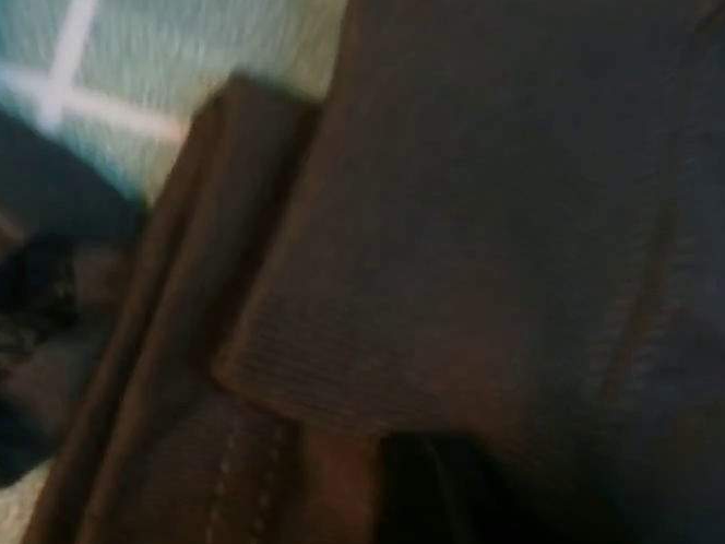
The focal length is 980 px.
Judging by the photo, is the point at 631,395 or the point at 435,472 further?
the point at 631,395

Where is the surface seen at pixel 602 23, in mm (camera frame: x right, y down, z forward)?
(32, -33, 137)

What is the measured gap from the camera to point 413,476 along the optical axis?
0.346 ft

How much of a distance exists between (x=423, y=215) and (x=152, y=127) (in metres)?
0.035

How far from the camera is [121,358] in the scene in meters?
0.102

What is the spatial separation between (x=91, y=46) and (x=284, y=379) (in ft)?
0.141

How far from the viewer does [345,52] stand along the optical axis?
0.119 meters

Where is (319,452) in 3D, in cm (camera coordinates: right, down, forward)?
(-0.5, 2.1, 11.4)

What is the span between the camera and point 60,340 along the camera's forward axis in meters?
0.096

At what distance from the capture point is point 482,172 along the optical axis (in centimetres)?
12.6

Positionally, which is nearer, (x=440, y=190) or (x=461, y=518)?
(x=461, y=518)

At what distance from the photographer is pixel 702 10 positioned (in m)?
0.143

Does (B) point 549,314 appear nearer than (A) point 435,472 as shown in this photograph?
No

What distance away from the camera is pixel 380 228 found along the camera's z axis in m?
0.119

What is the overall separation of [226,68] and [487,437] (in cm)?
5.4

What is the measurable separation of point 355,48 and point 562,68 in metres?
0.030

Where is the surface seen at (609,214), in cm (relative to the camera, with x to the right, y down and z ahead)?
(3.2, -0.8, 13.5)

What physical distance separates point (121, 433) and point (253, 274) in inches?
0.91

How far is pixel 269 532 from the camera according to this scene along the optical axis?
4.35 inches

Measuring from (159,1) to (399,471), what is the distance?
5.9 cm

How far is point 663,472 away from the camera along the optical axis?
134mm
